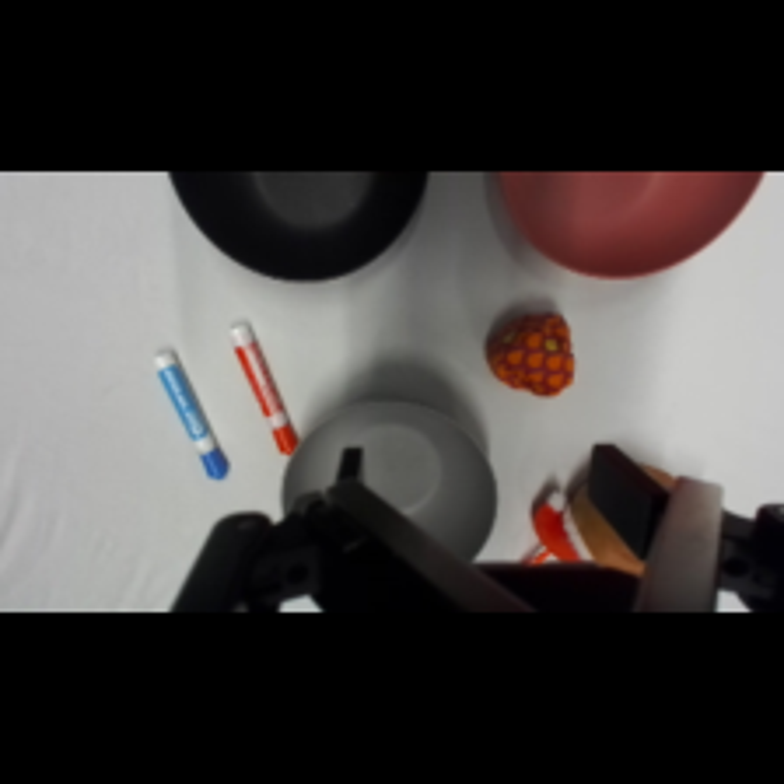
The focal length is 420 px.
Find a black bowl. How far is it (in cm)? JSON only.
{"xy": [299, 250], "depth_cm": 33.2}
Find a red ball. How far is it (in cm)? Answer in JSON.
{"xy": [530, 351], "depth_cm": 30.8}
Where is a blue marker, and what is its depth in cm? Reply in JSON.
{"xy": [190, 414], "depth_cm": 37.2}
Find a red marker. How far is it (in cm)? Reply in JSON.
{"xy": [264, 390], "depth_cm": 36.4}
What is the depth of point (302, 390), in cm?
37.8
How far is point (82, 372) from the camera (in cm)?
37.8
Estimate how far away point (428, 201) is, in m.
0.335
